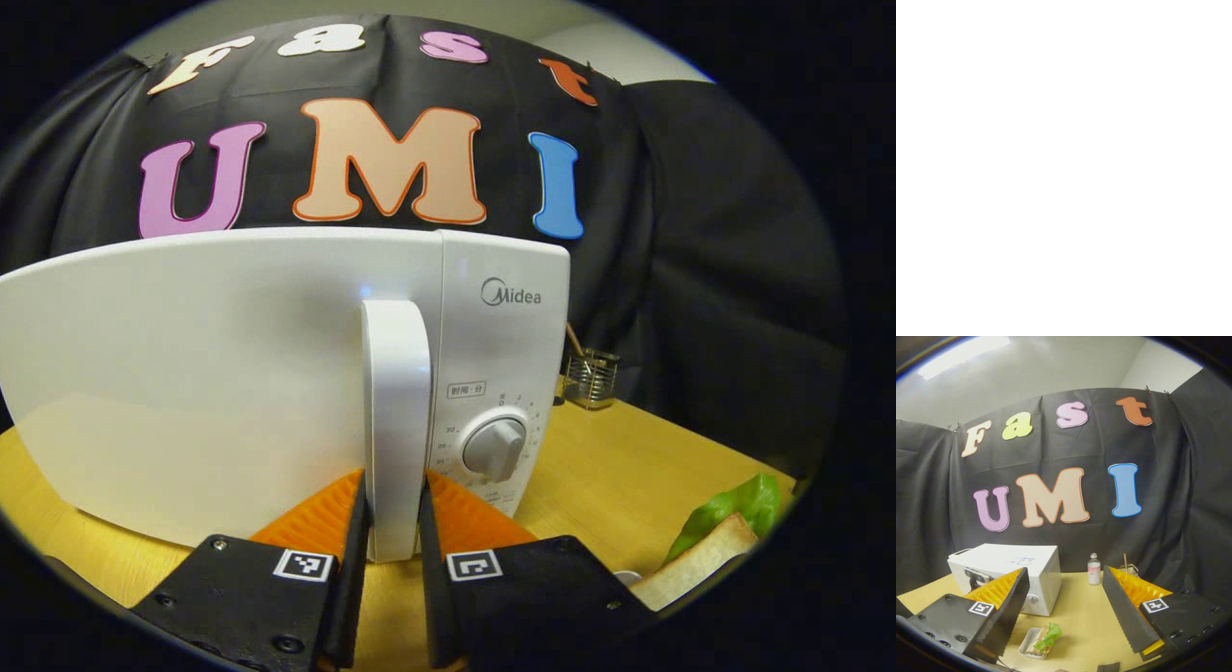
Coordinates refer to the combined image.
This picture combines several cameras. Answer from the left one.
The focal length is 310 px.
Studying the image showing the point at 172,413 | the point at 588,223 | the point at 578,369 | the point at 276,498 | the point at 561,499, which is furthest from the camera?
the point at 588,223

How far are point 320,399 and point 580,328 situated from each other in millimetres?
688

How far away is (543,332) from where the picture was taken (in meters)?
0.14

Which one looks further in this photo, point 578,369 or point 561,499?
point 578,369

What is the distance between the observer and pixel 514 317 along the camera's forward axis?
0.14 meters

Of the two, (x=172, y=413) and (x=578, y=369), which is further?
(x=578, y=369)

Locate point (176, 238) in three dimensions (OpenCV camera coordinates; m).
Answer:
(-0.103, -0.045, 0.079)

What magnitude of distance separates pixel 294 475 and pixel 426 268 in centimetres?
12.1

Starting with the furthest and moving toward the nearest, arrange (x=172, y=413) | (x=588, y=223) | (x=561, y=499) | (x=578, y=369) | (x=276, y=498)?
(x=588, y=223) > (x=578, y=369) > (x=561, y=499) > (x=276, y=498) > (x=172, y=413)

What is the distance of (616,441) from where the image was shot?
0.38 meters

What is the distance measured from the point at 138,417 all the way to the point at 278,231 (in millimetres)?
123

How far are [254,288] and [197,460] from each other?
10.1cm

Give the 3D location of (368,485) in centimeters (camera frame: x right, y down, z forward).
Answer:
(-2.9, 6.7, 10.5)

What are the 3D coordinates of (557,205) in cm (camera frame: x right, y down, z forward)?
(25.4, -32.1, 59.0)

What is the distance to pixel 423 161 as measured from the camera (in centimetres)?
46.8

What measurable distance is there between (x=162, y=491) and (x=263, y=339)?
132mm

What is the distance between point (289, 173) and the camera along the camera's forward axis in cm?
40.6

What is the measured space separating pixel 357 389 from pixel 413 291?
0.164 ft

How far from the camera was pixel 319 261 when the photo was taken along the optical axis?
0.10 metres

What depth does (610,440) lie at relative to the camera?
0.38 meters

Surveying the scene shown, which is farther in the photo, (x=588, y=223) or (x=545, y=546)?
(x=588, y=223)

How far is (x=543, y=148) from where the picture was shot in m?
0.55

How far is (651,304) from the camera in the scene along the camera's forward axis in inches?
29.73
